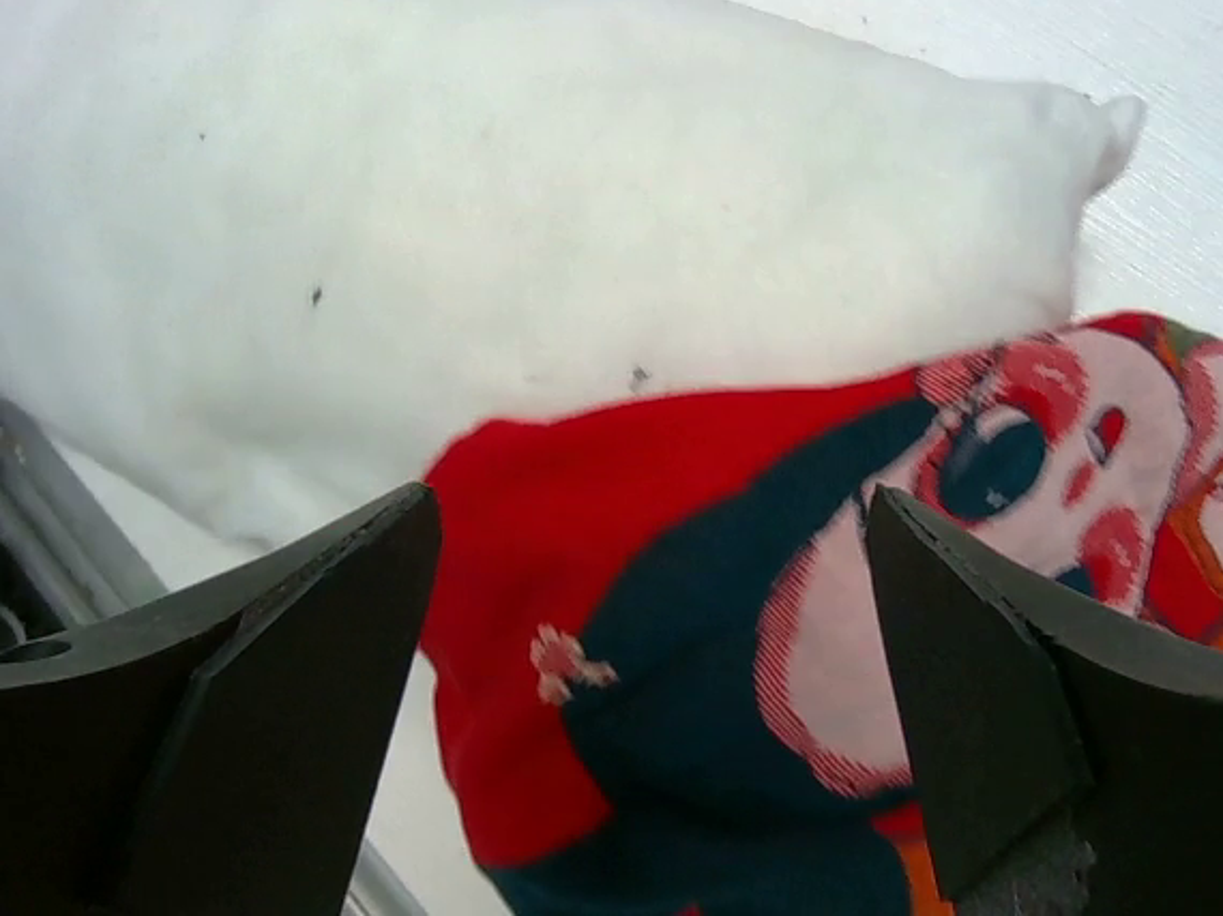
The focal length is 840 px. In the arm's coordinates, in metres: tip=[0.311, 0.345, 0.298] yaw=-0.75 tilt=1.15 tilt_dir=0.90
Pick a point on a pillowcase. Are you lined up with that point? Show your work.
Pillowcase: pixel (687, 595)
Going straight down, the gripper lands at: (721, 554)
Gap right in the picture ≈ -0.010 m
Gap up in the picture ≈ -0.011 m
Picture right, in the arm's axes = (cos(yaw), sin(yaw)) = (cos(-0.75), sin(-0.75)) = (0.732, -0.682)
Picture up, in the arm's axes = (-sin(yaw), cos(yaw)) = (0.682, 0.732)
Move = gap right × picture right + gap up × picture up = -0.010 × (0.732, -0.682) + (-0.011) × (0.682, 0.732) = (-0.015, -0.001) m
Target = tip + move = (0.311, 0.345) + (-0.015, -0.001) = (0.296, 0.344) m
Length of the move = √((-0.015)² + (-0.001)²) = 0.015 m
Lined up (within 0.02 m)? 0.015 < 0.02, so yes
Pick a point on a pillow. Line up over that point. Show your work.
Pillow: pixel (537, 166)
Going straight down, the gripper lands at: (721, 554)
Gap right in the picture ≈ -0.059 m
Gap up in the picture ≈ 0.123 m
Picture right, in the arm's axes = (cos(yaw), sin(yaw)) = (cos(-0.75), sin(-0.75)) = (0.732, -0.682)
Picture up, in the arm's axes = (-sin(yaw), cos(yaw)) = (0.682, 0.732)
Move = gap right × picture right + gap up × picture up = -0.059 × (0.732, -0.682) + 0.123 × (0.682, 0.732) = (0.041, 0.130) m
Target = tip + move = (0.311, 0.345) + (0.041, 0.130) = (0.352, 0.475) m
Length of the move = √(0.041² + 0.130²) = 0.136 m
Lined up before the move (within 0.02 m)? 0.136 ≥ 0.02, so no
